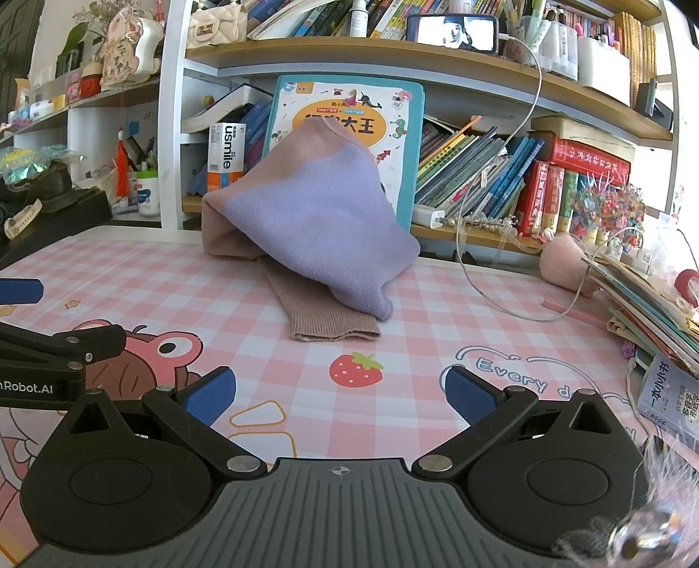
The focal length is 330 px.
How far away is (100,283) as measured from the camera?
315 millimetres

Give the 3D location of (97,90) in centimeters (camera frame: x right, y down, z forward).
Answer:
(-56.4, -47.2, 49.3)

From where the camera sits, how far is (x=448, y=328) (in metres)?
0.291

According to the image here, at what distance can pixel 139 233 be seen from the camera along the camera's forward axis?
496 mm

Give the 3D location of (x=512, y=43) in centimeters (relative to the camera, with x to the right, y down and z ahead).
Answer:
(25.8, -36.9, 32.6)

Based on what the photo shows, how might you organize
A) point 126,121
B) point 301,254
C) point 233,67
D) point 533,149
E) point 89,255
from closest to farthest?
point 301,254 → point 89,255 → point 533,149 → point 233,67 → point 126,121

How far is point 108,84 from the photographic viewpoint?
0.432m

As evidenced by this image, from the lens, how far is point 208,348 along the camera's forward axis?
0.774ft

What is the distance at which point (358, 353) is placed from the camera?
24.9 cm

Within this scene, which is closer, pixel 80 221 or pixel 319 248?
pixel 319 248

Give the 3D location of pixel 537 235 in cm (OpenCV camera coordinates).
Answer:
(33.4, -9.5, 47.0)

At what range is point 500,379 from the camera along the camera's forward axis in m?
0.225

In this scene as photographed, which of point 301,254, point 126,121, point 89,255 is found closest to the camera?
point 301,254

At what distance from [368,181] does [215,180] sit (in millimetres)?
277

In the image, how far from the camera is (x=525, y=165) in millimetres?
463

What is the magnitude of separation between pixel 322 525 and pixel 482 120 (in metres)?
0.576

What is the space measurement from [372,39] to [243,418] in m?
0.500

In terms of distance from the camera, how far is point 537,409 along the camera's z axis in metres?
0.074

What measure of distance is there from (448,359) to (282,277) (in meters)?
0.188

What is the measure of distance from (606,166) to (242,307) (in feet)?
2.152

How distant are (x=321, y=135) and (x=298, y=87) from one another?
12.4 centimetres

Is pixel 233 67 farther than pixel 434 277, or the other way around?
pixel 233 67

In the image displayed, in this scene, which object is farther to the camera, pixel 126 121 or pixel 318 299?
pixel 126 121
